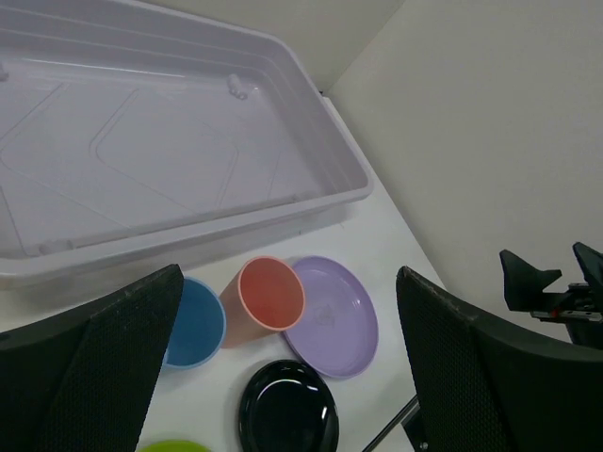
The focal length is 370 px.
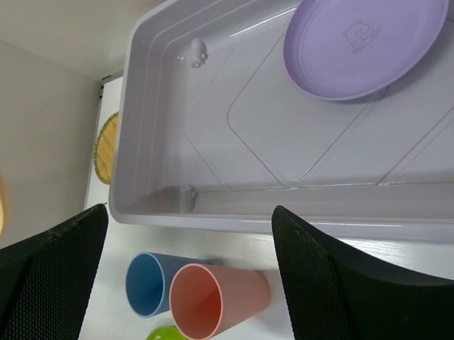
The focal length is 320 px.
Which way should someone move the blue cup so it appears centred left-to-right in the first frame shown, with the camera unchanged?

right

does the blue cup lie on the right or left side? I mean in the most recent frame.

left

